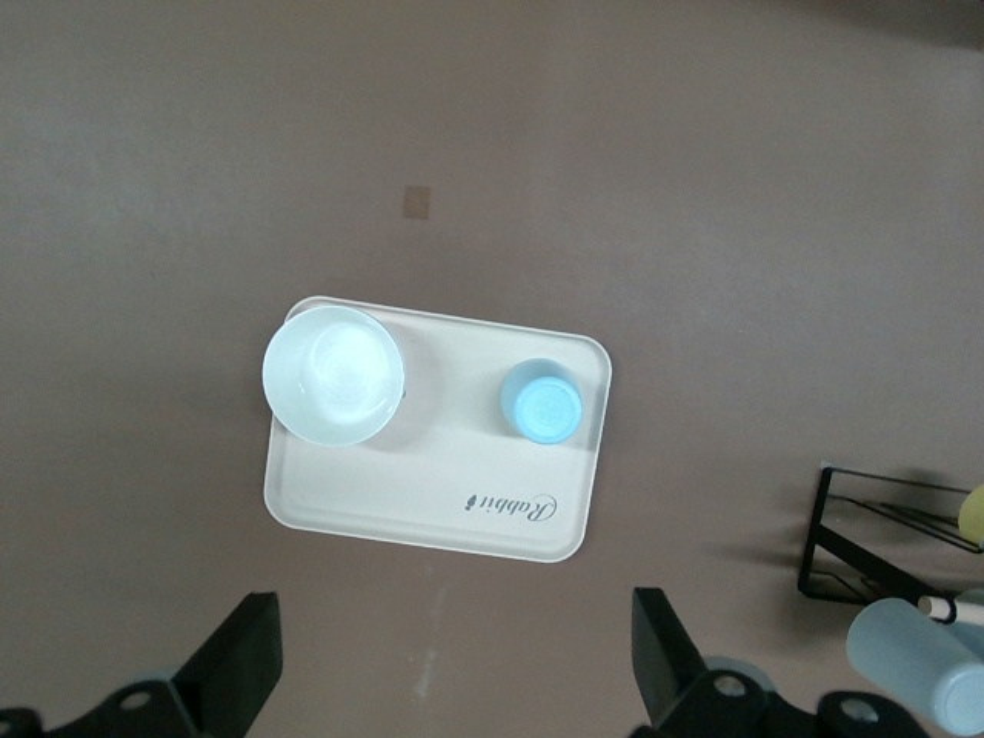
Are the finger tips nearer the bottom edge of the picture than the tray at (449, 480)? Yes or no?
yes

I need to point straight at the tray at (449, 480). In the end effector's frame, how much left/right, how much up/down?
35 mm left, 73 mm down

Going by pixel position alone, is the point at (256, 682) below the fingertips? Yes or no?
yes

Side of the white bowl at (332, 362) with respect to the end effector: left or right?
left

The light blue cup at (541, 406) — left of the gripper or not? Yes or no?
no

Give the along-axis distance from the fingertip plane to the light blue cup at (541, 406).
319 mm

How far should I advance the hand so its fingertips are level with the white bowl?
384 mm

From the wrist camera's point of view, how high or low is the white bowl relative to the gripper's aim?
41 mm up

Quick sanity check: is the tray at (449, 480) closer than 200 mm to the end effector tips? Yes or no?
no

